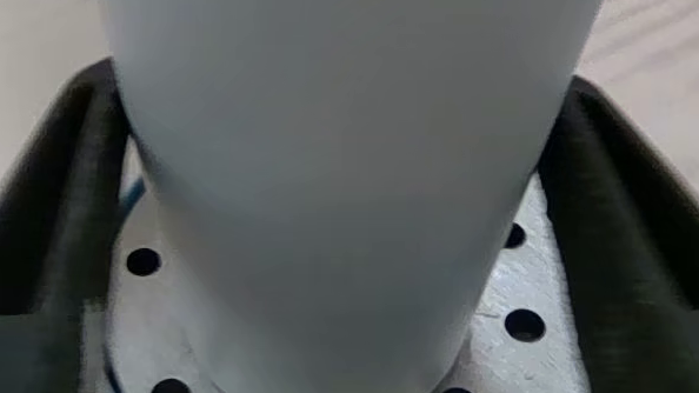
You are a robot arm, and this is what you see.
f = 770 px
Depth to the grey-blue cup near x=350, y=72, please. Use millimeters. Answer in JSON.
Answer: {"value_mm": 79}
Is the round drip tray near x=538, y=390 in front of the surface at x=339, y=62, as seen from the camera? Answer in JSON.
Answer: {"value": false}
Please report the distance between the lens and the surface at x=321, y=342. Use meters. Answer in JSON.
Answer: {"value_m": 0.122}
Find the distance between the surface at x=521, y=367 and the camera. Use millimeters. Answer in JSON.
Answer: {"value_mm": 185}
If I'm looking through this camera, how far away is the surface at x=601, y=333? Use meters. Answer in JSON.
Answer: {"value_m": 0.102}
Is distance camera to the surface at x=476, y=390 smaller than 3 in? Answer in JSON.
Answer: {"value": false}
